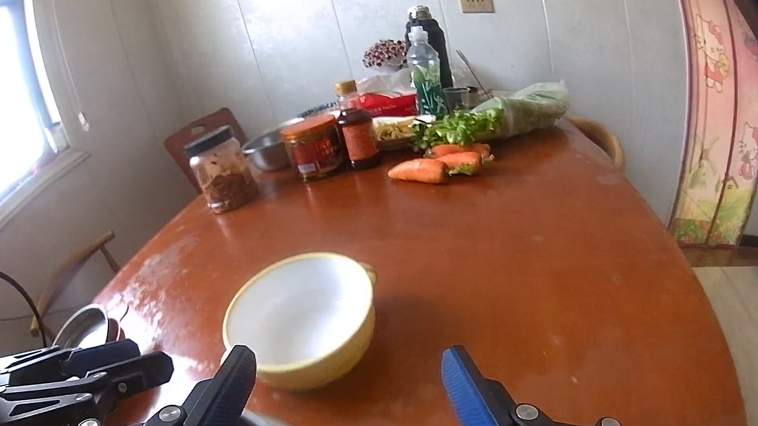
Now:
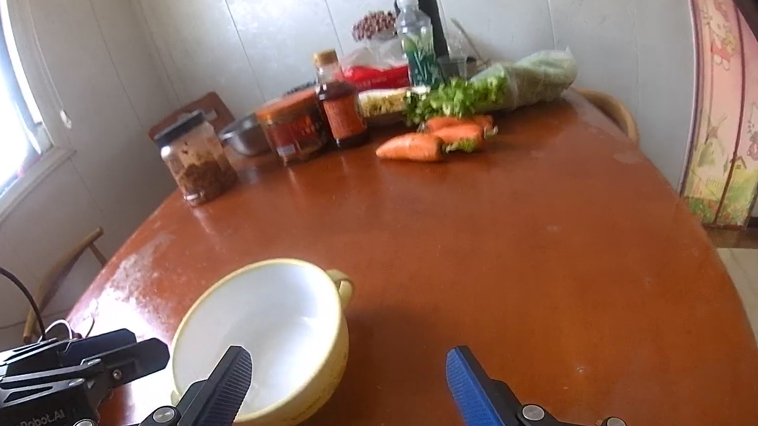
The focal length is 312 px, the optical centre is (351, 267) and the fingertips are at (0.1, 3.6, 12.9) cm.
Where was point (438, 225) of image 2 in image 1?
[441, 234]
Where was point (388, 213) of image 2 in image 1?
[399, 224]
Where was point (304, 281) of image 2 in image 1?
[338, 270]
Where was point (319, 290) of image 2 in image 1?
[351, 278]
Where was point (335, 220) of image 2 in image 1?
[354, 229]
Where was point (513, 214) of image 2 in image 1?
[504, 226]
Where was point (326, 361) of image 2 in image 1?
[356, 332]
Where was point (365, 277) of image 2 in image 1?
[382, 273]
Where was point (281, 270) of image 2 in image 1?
[318, 262]
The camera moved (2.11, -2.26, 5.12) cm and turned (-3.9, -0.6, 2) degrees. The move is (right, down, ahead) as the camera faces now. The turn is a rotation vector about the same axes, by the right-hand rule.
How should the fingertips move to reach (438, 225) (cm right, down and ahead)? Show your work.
In image 1: (441, 234)
Lens distortion: small
With the camera's turn undone = (441, 234) rotated by (3.9, 0.6, -2) degrees = (444, 209)
Parallax in y = 209 − 225 = -16 px
Pixels from centre = 209 − 267 = -58 px
Depth = (focal length × move down − pixels from centre × move ahead) / parallax = (312 × (-2.26) − (-58) × 5.12) / (-16) = (-705.12 − (-296.96)) / (-16) = -408.16 / (-16) = 25.5 cm
Right of the camera ≈ 7.4 cm
Down from the camera ≈ -3.5 cm
Offset = (right, down, depth) − fingertips = (7.4, -3.5, 25.5) − (0.1, 3.6, 12.9) = (7.3, -7.1, 12.6) cm
Is that point where the fingertips would close? no
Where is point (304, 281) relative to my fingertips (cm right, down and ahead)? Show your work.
In image 1: (338, 270)
Lens distortion: small
With the camera's turn undone = (338, 270) rotated by (3.9, 0.6, -2) degrees = (341, 249)
Parallax in x = 341 − 304 = 37 px
Pixels from centre = 341 − 351 = -10 px
Depth = (focal length × move right − pixels from centre × move ahead) / parallax = (312 × 2.11 − (-10) × 5.12) / 37 = (658.32 − (-51.2)) / 37 = 709.52 / 37 = 19.2 cm
Right of the camera = (x − centre x) × depth / focal length = (304 − 351) × 19.2 / 312 = -2.9 cm
Down from the camera = (y − centre y) × depth / focal length = (281 − 267) × 19.2 / 312 = 0.9 cm
Offset = (right, down, depth) − fingertips = (-2.9, 0.9, 19.2) − (0.1, 3.6, 12.9) = (-3.0, -2.7, 6.3) cm
Is that point where the fingertips would close? no
